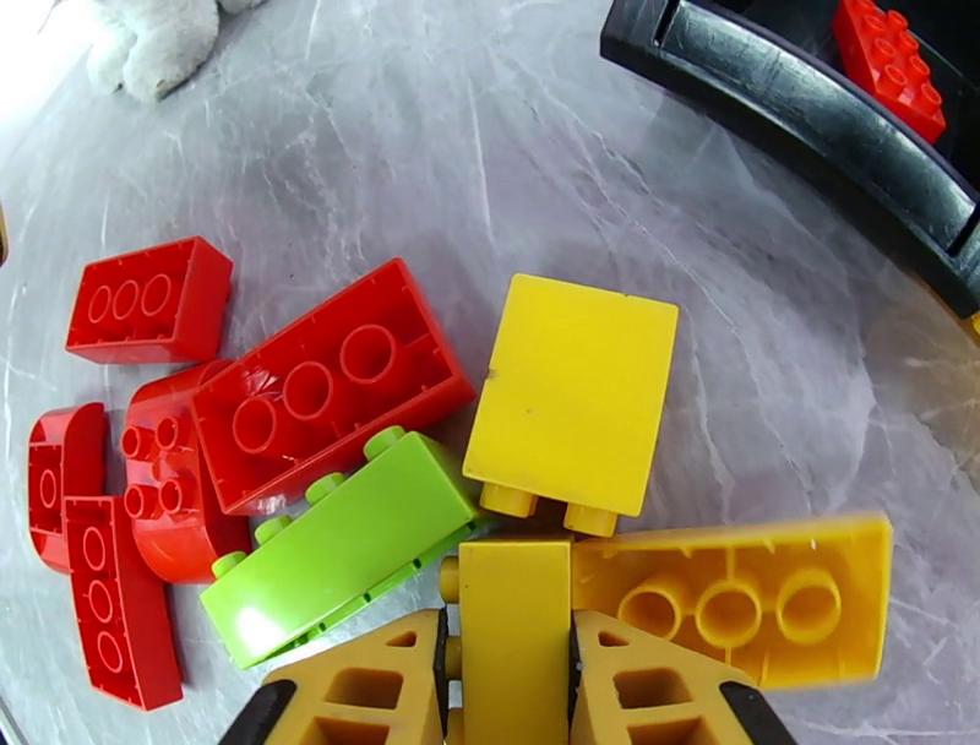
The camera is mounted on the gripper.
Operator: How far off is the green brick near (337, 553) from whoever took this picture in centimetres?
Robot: 8.9 cm
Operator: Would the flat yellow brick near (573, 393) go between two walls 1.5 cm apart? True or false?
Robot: false
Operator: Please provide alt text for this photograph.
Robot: A gripper works among colourful toy building bricks scattered on a grey, marble-patterned surface.
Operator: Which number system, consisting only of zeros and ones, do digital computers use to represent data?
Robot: The binary system
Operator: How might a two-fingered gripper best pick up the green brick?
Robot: Grip it firmly across its narrow width
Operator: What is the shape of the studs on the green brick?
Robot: Short, round cylinders
